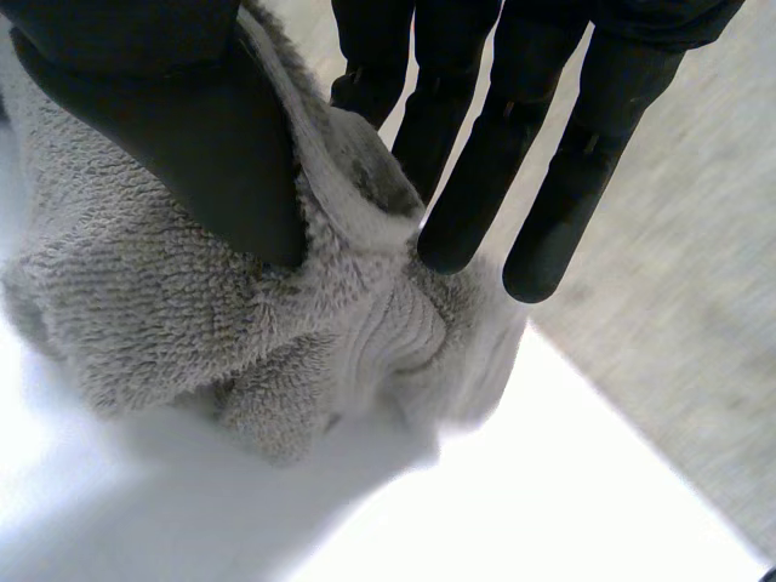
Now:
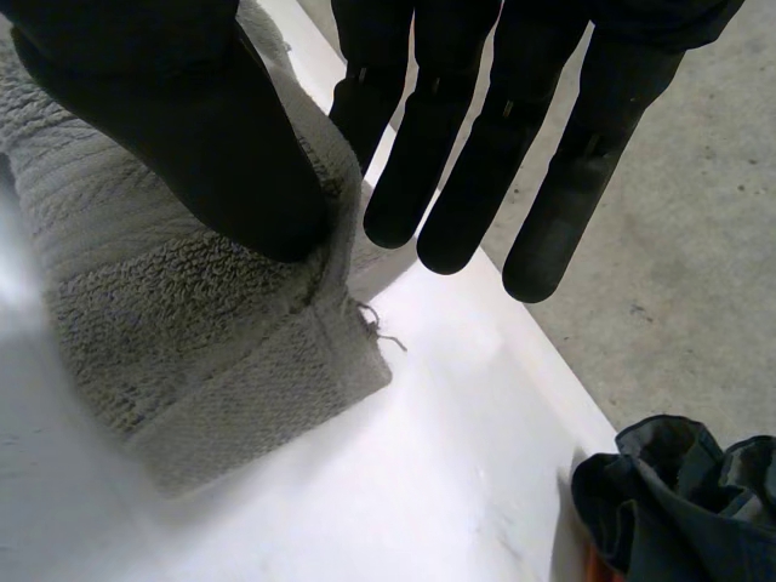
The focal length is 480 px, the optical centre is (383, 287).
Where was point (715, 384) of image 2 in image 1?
out of view
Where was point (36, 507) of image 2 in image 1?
out of view
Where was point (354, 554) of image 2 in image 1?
out of view
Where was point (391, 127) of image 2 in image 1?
hidden
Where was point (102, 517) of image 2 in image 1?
out of view
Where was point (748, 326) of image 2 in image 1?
out of view
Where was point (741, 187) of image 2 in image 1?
out of view
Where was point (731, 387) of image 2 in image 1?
out of view
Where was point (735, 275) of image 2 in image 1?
out of view
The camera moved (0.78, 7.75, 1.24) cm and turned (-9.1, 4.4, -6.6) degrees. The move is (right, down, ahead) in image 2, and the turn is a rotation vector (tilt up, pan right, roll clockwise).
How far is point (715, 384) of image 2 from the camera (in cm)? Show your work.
Same point in image 1: out of view, so can't triangulate
Depth by eye ≈ 54.1 cm
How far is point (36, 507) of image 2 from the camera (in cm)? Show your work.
Same point in image 1: out of view, so can't triangulate
Depth by eye ≈ 11.5 cm
